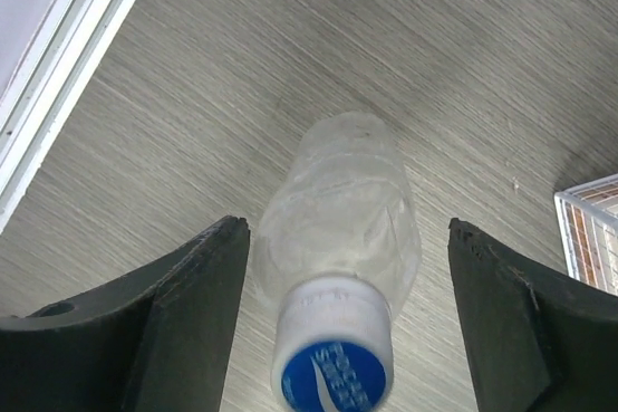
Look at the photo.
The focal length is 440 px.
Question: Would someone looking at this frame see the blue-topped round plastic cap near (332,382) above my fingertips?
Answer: No

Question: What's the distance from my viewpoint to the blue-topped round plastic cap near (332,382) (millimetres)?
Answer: Approximately 95 mm

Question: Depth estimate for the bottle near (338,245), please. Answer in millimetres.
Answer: Approximately 125 mm

